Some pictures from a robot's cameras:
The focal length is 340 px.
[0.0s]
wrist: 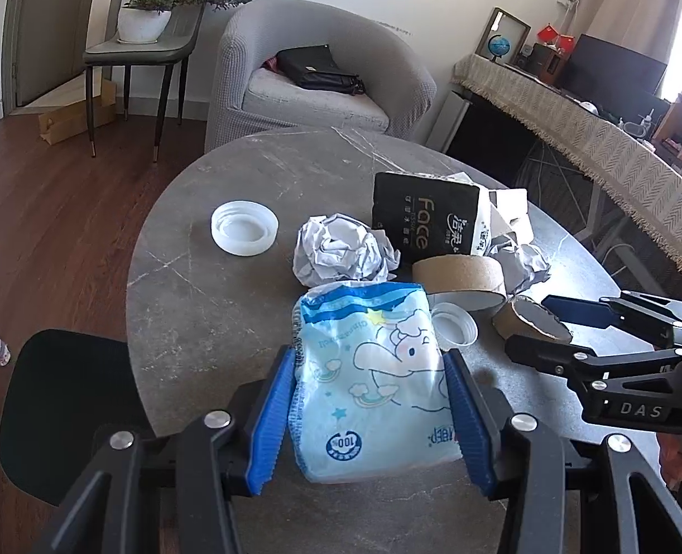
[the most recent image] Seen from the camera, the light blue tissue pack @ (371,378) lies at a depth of 0.109 m.
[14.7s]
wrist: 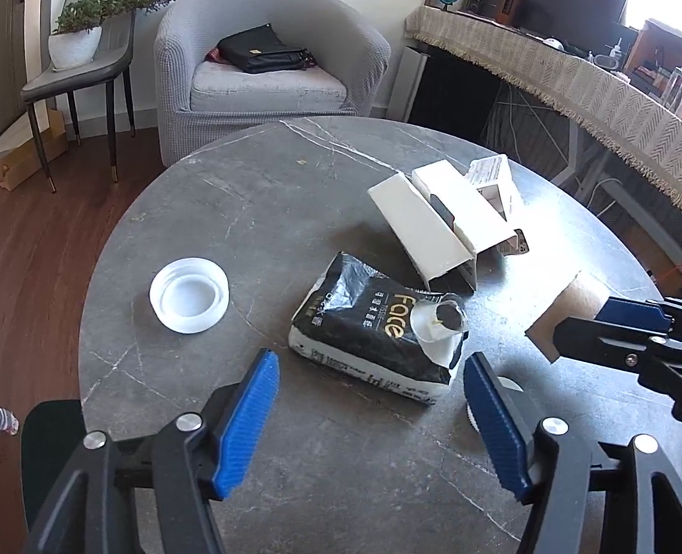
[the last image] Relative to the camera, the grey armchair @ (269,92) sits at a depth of 0.873 m.
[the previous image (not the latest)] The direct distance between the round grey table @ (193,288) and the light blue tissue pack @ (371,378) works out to 0.106 m.
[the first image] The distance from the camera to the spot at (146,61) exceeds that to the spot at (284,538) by 0.765 m.
